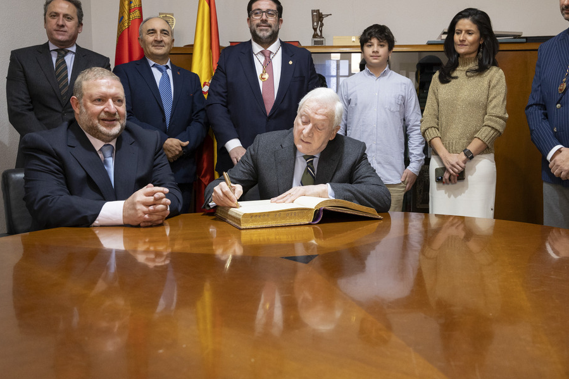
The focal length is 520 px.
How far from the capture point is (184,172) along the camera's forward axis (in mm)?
3164

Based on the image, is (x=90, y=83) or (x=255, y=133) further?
(x=255, y=133)

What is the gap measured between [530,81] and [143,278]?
3771 millimetres

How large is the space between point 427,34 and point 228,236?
3.78m

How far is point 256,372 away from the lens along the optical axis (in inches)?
24.9

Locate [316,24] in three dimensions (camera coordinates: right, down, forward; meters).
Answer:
(0.27, -1.41, 4.42)

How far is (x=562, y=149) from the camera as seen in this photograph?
92.0 inches

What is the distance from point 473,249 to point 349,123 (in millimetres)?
2088

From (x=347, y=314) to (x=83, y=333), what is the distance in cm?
39

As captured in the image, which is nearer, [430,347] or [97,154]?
[430,347]

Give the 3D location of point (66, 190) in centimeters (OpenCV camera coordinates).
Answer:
(-75, 0, 186)

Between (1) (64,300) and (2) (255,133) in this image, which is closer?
(1) (64,300)

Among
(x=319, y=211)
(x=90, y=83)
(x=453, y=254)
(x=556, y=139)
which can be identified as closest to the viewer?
(x=453, y=254)

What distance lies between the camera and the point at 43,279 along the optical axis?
105 cm

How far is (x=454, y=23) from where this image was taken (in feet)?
9.71

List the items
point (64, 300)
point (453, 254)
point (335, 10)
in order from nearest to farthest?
point (64, 300), point (453, 254), point (335, 10)

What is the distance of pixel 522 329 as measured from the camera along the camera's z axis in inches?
29.8

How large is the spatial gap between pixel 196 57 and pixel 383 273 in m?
3.26

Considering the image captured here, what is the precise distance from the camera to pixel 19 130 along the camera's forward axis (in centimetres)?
306

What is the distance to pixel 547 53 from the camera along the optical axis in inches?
102

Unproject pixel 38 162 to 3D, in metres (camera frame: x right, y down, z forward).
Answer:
(-0.86, -0.10, 1.88)

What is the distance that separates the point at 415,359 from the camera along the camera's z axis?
0.66 m

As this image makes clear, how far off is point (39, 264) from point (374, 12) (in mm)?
4130
